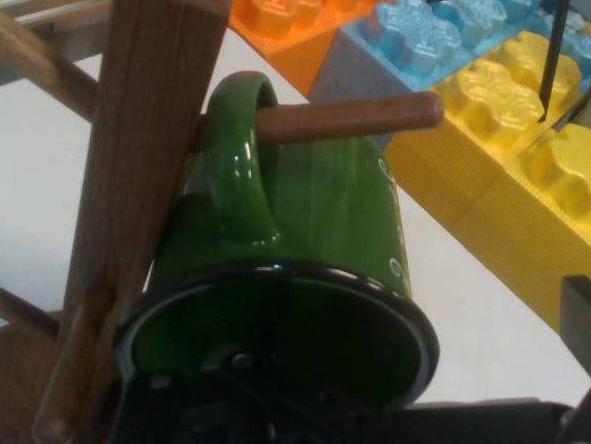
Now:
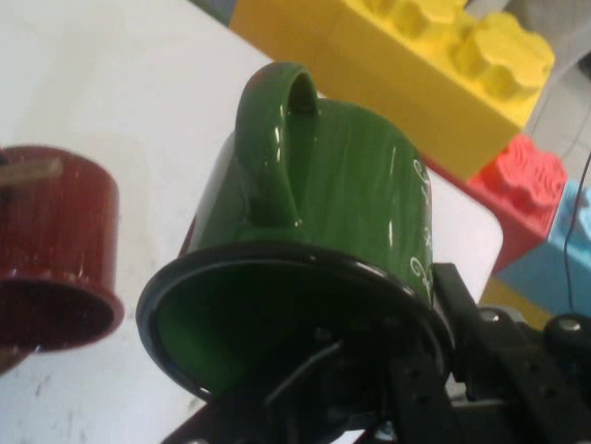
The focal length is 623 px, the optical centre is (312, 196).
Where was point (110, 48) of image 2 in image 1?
hidden
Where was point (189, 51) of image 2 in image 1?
hidden
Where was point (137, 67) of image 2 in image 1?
hidden
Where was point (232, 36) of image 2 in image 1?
[403, 192]
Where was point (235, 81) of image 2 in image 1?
hidden
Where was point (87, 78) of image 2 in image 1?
hidden
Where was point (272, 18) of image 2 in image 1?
[418, 171]
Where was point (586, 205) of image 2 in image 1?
out of view
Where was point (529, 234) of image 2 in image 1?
out of view
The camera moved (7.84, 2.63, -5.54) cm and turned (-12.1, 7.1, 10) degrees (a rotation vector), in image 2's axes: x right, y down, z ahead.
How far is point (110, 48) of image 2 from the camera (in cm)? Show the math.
Same point in image 1: hidden, so can't triangulate
Estimated depth ≈ 55.0 cm
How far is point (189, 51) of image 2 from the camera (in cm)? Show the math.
Same point in image 1: hidden, so can't triangulate
Estimated depth ≈ 58.0 cm
